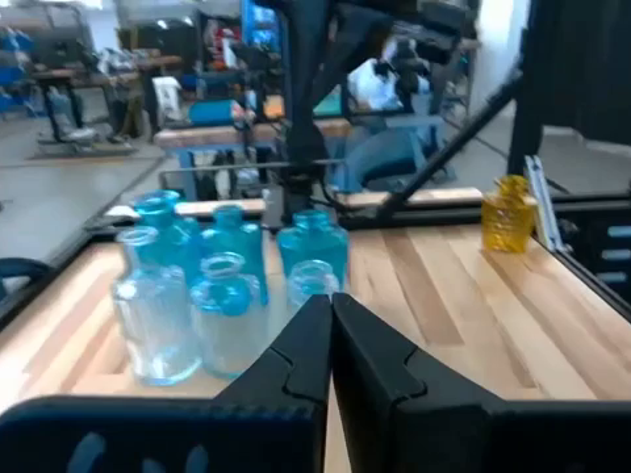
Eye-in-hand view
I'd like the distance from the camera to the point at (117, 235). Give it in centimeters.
72.6 centimeters
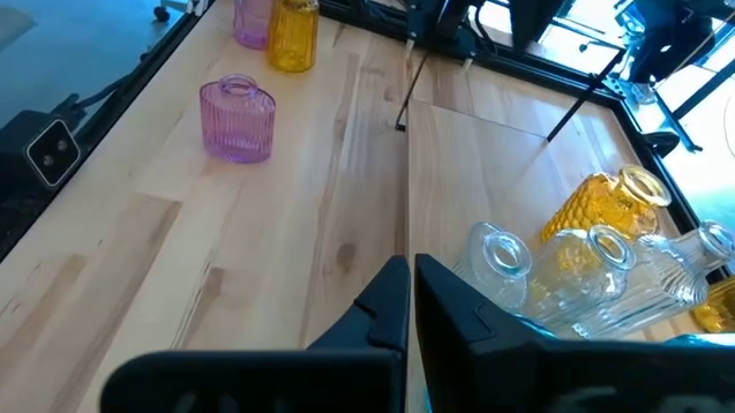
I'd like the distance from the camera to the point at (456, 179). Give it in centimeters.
39.7 centimeters
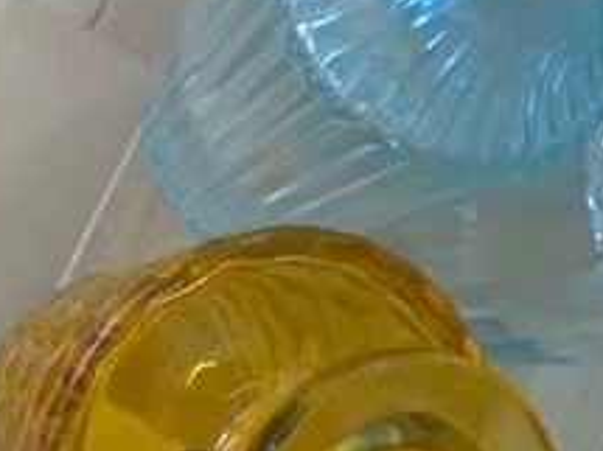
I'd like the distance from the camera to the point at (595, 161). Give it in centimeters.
15.2 centimeters
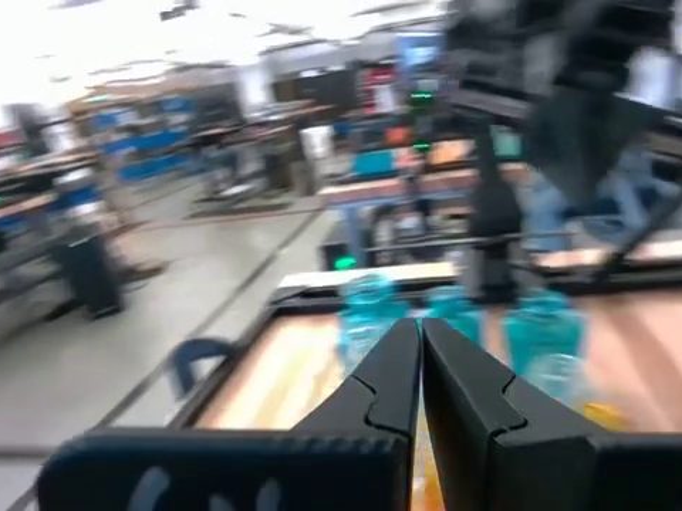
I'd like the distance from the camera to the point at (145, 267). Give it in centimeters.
409.3 centimeters
